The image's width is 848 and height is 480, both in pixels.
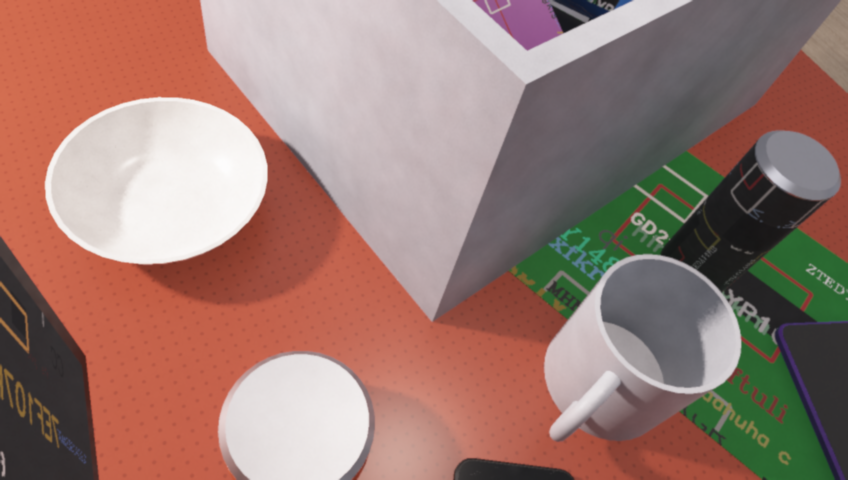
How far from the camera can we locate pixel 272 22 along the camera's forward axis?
0.417 meters

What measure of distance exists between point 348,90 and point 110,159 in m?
0.194

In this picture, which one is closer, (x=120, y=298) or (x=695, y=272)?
(x=695, y=272)

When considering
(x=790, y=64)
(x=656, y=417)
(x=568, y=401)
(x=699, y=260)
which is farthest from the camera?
(x=790, y=64)

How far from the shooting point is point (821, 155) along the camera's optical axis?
39.1 cm

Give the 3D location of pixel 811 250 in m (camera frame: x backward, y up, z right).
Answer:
(-0.529, -0.009, 0.314)

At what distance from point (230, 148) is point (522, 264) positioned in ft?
0.747

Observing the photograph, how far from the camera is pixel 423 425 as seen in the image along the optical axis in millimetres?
402

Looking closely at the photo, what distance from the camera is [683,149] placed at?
0.556 metres

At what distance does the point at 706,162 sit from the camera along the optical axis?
1.854 ft

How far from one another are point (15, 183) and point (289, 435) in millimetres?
270

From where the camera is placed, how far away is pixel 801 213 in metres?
0.387

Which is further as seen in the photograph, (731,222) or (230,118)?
(230,118)

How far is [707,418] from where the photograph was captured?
43.5cm

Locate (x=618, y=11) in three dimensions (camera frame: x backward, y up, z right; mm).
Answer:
(-293, 103, 87)

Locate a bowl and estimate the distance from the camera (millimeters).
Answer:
(156,180), 462 millimeters

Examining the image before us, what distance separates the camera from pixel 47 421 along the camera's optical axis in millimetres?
198

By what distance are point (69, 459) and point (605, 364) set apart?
10.20 inches
